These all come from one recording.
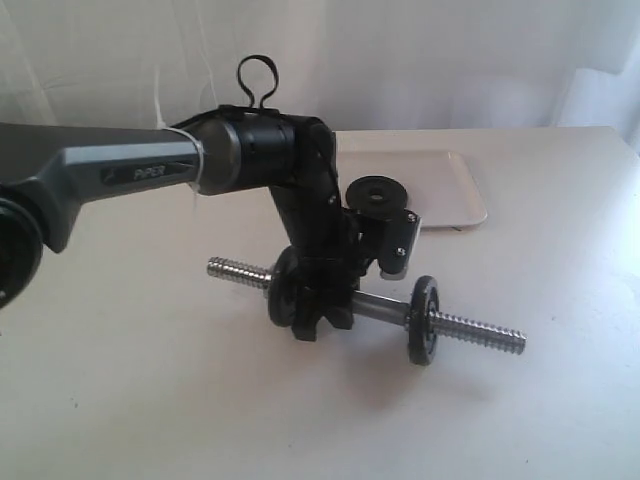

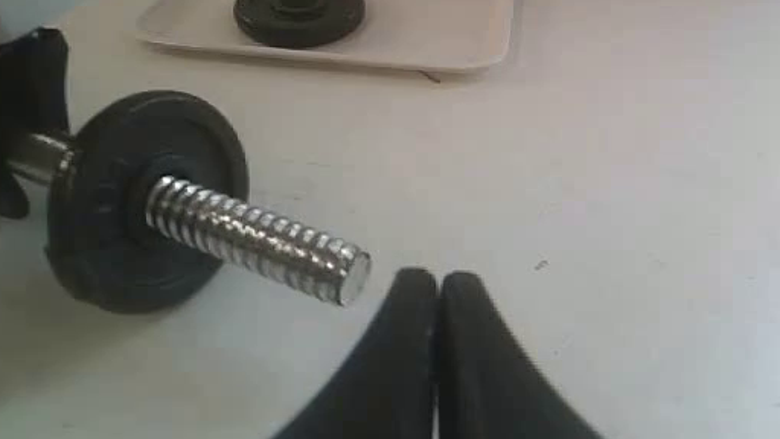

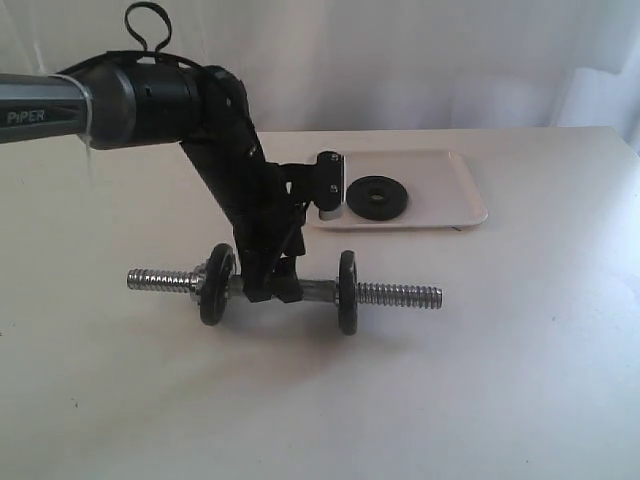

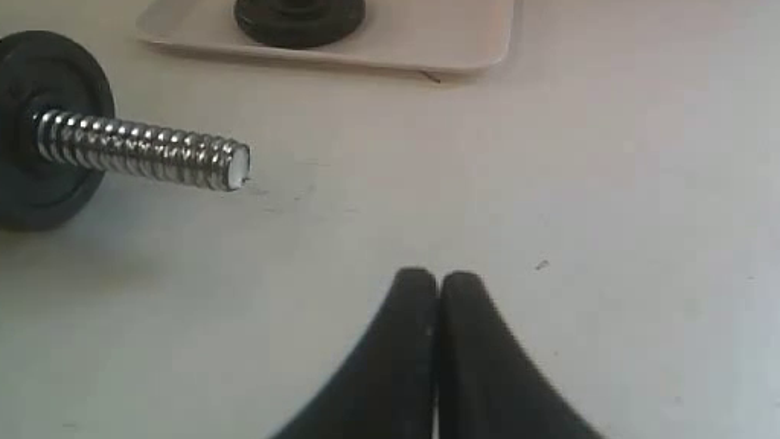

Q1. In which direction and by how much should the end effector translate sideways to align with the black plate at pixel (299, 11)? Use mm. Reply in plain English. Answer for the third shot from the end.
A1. 92 mm left to line up with the black plate at pixel (299, 11).

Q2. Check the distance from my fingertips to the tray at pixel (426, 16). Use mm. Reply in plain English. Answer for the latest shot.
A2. The tray at pixel (426, 16) is 446 mm away.

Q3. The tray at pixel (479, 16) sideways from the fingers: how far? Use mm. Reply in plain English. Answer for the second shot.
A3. Should be 36 mm right.

